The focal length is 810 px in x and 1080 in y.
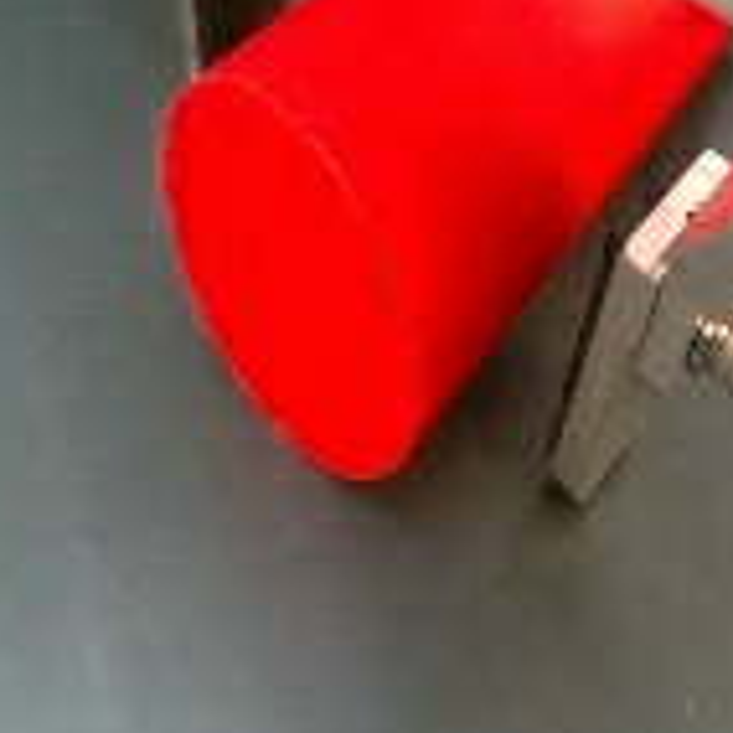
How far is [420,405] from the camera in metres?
0.106

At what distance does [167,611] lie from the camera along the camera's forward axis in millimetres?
117

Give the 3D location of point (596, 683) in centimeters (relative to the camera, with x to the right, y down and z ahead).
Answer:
(3.3, 3.5, 11.7)

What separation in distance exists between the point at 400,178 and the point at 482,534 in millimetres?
48

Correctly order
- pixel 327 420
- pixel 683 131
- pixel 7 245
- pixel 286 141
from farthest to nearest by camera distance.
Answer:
pixel 683 131
pixel 7 245
pixel 327 420
pixel 286 141

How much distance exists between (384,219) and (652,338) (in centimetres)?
6.5

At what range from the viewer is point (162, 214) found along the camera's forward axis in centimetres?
15.8

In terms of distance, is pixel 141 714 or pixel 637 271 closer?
pixel 141 714

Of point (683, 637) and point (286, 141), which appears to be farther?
point (683, 637)

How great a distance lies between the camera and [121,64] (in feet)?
0.594

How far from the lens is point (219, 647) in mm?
115

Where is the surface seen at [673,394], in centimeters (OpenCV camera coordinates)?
(5.5, 0.4, 14.6)

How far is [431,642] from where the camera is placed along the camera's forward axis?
118 mm

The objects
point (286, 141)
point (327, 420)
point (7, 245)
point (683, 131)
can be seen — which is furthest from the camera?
point (683, 131)

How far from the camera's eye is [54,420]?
0.132m

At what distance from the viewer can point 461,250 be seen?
10.6cm

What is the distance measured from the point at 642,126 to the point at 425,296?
62 millimetres

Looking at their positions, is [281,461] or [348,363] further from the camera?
[281,461]

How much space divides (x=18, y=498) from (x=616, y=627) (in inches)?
3.68

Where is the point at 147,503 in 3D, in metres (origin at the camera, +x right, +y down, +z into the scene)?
(-0.035, 0.016, 0.126)

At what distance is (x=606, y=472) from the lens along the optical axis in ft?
0.446

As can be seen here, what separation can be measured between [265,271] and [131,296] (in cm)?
4.2
